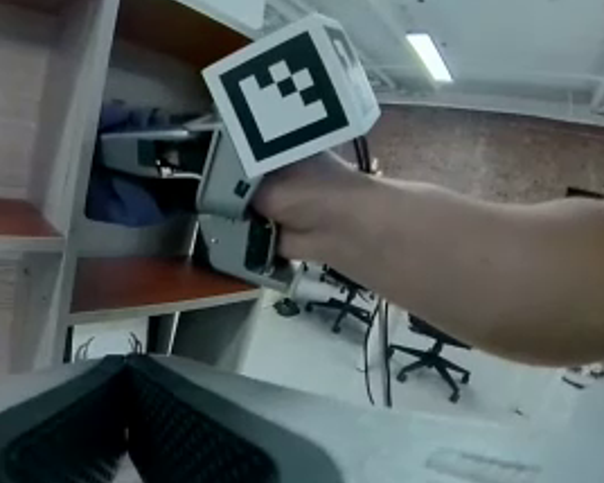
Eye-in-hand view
How much more distant than the surface at x=206, y=147 is the surface at x=375, y=41, in metres? Digits only. 3.62
How much more distant than the surface at x=206, y=211 is the surface at x=406, y=7, in metres? Digits only. 2.87
How much more distant than the surface at x=158, y=150 is the surface at x=402, y=136, in metres? Digits only. 5.15
distance from camera to the surface at x=343, y=369, in metres? Digits only. 2.53
How far off is the surface at x=206, y=211 from the surface at x=406, y=7, in metres? Digits only. 3.75
